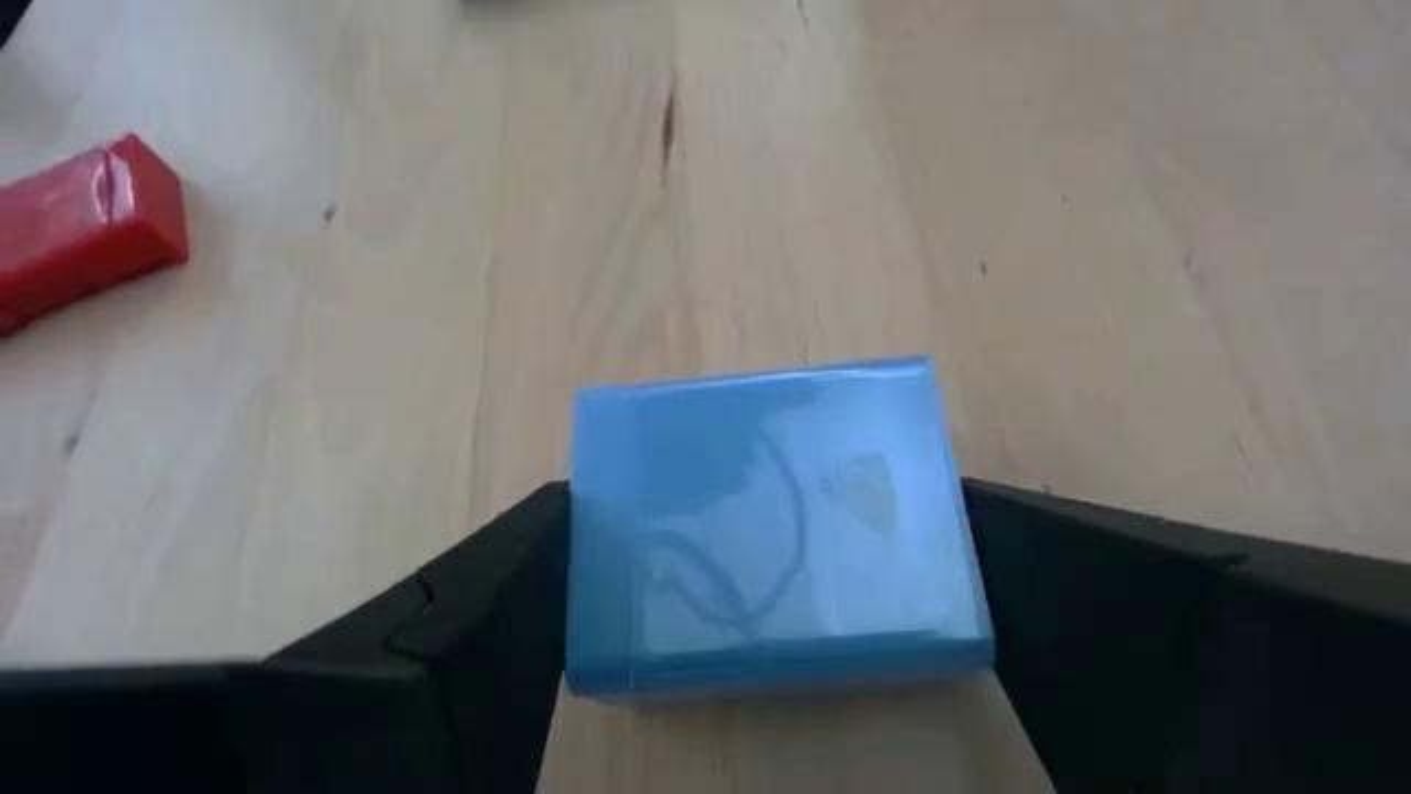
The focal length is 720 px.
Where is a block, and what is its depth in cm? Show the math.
Position in the image: (777, 574)
Edge pixels: (753, 375), (783, 689)
Apparent span = √((783 - 753)² + (689 - 375)²) = 315 px
Physical span ≈ 4.4 cm
Distance = focal length · physical span / apparent span = 720 · 4.4 / 315 = 10.1 cm
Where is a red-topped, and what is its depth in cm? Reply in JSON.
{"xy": [91, 212], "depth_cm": 17.1}
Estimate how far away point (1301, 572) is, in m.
0.056
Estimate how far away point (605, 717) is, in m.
0.116
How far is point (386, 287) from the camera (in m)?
0.167
